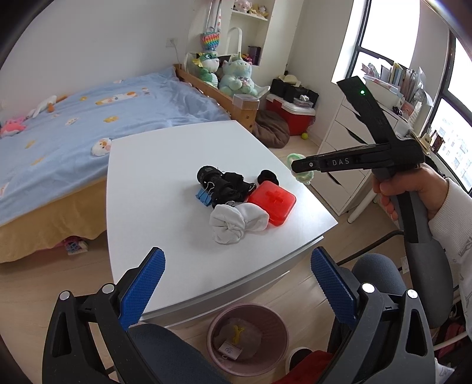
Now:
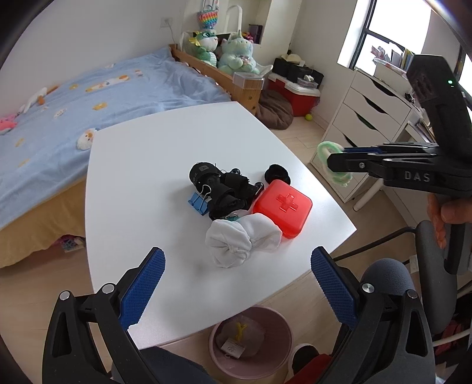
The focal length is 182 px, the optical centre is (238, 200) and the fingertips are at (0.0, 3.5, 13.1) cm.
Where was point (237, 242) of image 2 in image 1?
[233, 221]
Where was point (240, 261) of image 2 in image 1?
[236, 239]
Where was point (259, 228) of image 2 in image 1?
[251, 212]
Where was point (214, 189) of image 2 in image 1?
[217, 183]
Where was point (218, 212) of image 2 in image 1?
[220, 201]
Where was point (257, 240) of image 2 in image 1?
[249, 221]
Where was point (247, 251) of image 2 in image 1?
[241, 229]
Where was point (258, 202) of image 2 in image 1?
[251, 196]
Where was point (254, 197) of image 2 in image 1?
[248, 193]
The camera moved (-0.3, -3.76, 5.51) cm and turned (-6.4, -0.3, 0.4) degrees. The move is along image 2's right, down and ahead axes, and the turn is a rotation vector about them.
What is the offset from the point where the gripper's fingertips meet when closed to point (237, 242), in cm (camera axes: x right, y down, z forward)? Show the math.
Same point in image 1: (233, 221)
Lens distortion: small
With the camera's turn undone = (233, 221) rotated by (6.4, 0.3, -0.4) degrees = (234, 201)
Parallax in y = 201 - 242 = -41 px
Pixels from centre = 201 - 200 = 1 px
Depth = (focal length · move down - pixels from centre · move ahead) / parallax = (182 · (-3.76) - 1 · 5.51) / (-41) = (-684.32 - 5.51) / (-41) = -689.83 / (-41) = 16.8 cm
Right of the camera = (x - centre x) · depth / focal length = (237 - 238) · 16.8 / 182 = -0.1 cm
Down from the camera = (y - centre y) · depth / focal length = (242 - 200) · 16.8 / 182 = 3.9 cm
Offset = (right, down, depth) - fingertips = (-0.1, 3.9, 16.8) - (0.0, 3.5, 13.1) = (-0.1, 0.4, 3.7) cm
Would the fingertips close on that exact spot? no
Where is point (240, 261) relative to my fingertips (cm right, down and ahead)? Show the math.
Same point in image 1: (236, 239)
Lens distortion: small
With the camera's turn undone = (236, 239) rotated by (6.4, 0.3, -0.4) degrees = (237, 218)
Parallax in y = 218 - 261 = -43 px
Pixels from centre = 218 - 200 = 18 px
Depth = (focal length · move down - pixels from centre · move ahead) / parallax = (182 · (-3.76) - 18 · 5.51) / (-43) = (-684.32 - 99.18) / (-43) = -783.5 / (-43) = 18.2 cm
Right of the camera ≈ 0.2 cm
Down from the camera ≈ 6.4 cm
Offset = (right, down, depth) - fingertips = (0.2, 6.4, 18.2) - (0.0, 3.5, 13.1) = (0.2, 2.9, 5.1) cm
Would the fingertips close on that exact spot? no
